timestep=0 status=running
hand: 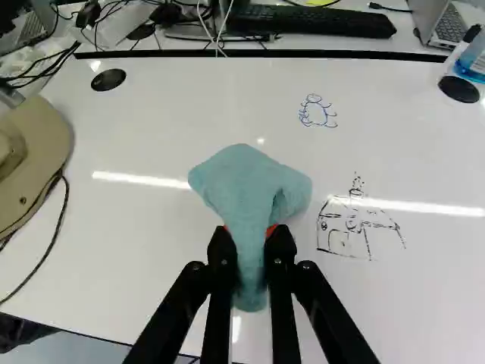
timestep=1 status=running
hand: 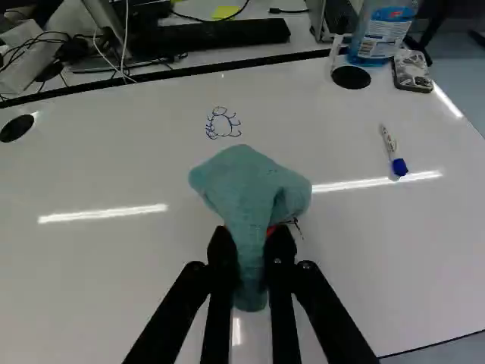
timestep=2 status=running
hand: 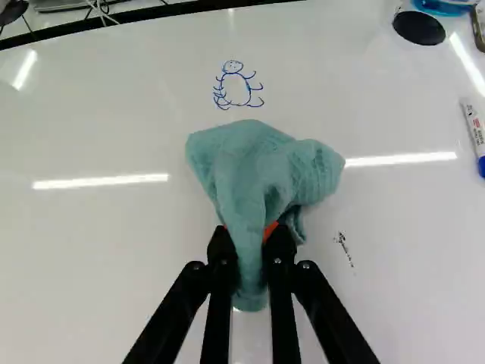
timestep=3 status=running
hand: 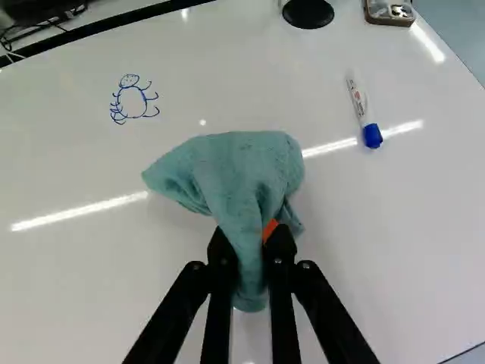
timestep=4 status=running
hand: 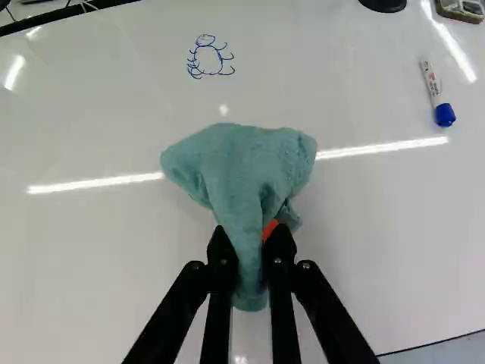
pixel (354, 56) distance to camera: 27 cm
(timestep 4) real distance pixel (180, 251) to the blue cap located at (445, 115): 37 cm
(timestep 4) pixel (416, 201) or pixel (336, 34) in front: Pixel (416, 201)
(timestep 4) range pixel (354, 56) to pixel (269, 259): 33 cm
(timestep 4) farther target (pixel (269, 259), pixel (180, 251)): Pixel (180, 251)
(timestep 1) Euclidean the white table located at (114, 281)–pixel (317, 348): 29 cm
